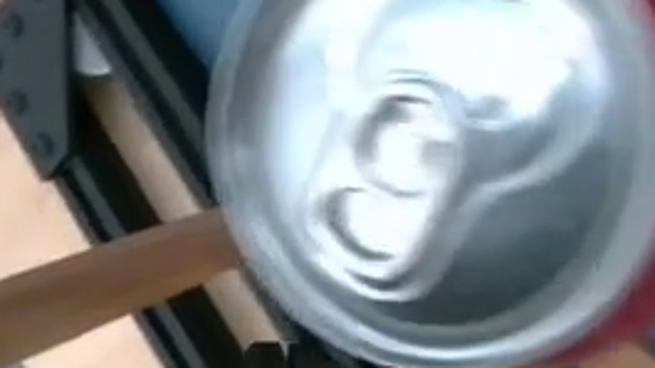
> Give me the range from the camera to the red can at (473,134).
9.2 cm
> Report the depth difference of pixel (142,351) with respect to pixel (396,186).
21.8 cm
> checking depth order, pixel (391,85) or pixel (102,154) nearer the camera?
pixel (391,85)
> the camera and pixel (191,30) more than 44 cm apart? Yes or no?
no
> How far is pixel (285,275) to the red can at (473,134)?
3.1 cm
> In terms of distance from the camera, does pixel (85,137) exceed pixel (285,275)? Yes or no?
yes
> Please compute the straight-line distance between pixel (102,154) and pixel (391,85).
22.2 cm
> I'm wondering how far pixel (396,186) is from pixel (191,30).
19.1 cm
